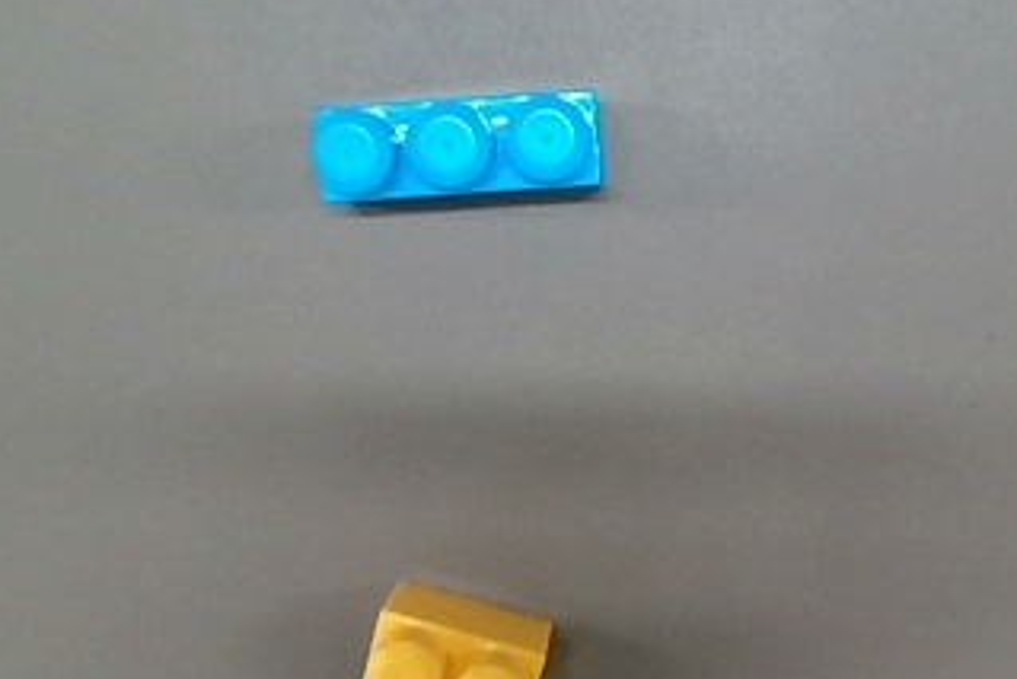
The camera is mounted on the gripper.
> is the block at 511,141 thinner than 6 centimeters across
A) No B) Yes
B) Yes
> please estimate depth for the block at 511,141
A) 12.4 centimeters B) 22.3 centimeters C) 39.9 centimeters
C) 39.9 centimeters
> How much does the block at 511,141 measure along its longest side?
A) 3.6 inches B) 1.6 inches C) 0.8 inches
A) 3.6 inches
